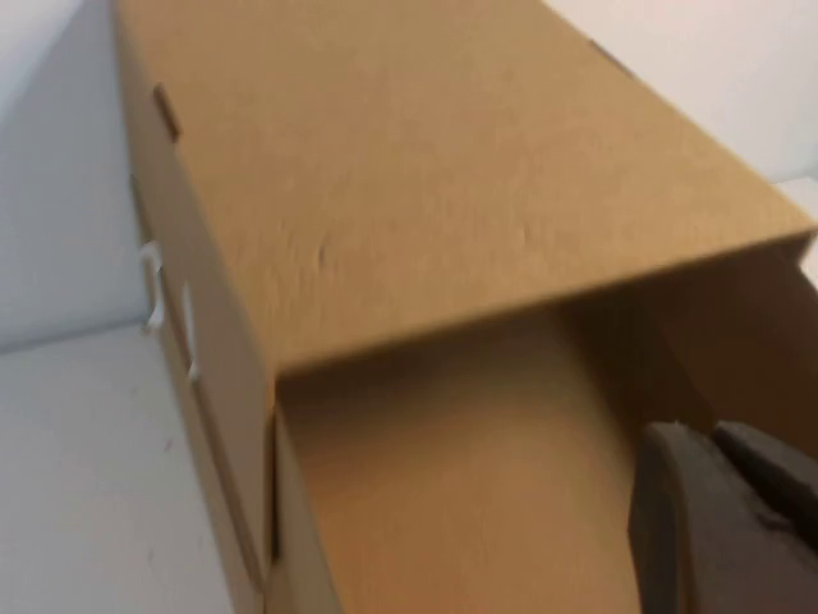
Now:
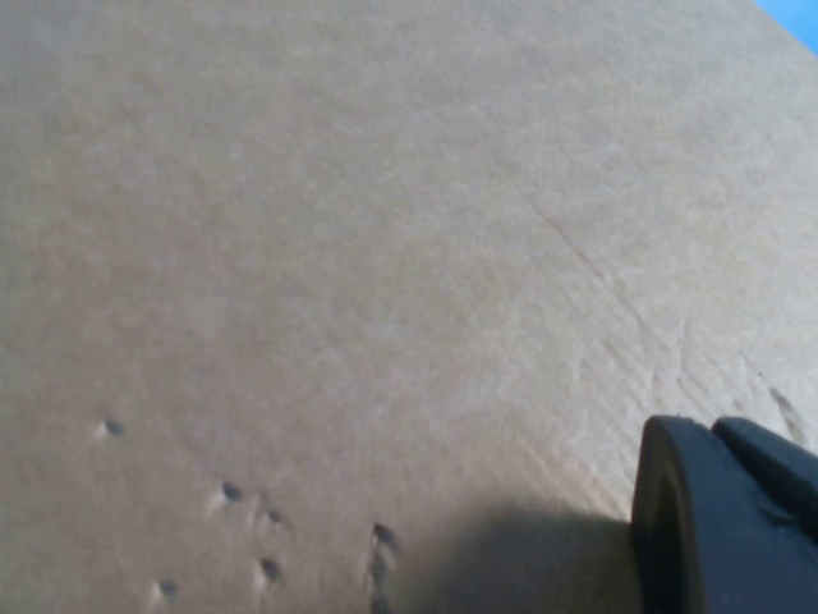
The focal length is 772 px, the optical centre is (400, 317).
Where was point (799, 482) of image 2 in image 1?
on the gripper
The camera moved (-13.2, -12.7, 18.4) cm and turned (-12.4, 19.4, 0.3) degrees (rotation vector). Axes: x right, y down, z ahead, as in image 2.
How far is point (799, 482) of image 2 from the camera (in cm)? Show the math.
Same point in image 1: it moves with the camera, so can't triangulate
Estimated depth ≈ 9.4 cm
